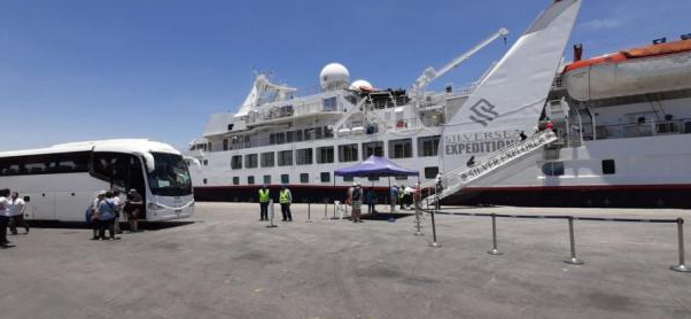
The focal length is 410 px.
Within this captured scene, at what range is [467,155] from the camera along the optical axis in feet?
74.7

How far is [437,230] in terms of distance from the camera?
12.5 metres

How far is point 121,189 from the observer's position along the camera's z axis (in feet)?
45.8

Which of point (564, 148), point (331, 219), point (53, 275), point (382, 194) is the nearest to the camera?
point (53, 275)

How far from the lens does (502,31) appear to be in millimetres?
26155

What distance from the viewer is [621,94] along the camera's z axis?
1900cm

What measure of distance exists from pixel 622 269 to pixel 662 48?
15.6 metres

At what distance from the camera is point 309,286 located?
611 cm

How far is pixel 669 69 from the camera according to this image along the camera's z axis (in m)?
17.6

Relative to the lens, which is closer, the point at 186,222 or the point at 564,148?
the point at 186,222

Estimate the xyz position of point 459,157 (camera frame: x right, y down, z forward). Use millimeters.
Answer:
(6322, -86, 23008)

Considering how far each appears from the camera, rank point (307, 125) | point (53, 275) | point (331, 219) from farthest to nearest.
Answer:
point (307, 125)
point (331, 219)
point (53, 275)

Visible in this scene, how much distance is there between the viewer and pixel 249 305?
5185 millimetres

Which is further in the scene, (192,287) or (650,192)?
(650,192)

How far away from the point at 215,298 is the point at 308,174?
23882 millimetres

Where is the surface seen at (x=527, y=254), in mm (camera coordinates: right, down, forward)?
(3666, 1914, 8368)

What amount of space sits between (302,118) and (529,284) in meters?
27.1

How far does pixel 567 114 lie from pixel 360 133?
1199 cm

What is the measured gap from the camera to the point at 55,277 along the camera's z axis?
7.04 m

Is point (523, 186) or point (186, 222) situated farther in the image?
point (523, 186)

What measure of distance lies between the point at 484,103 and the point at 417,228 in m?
12.7

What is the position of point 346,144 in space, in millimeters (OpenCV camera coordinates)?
(24, -1040, 27882)

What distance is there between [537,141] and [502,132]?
6.92 feet
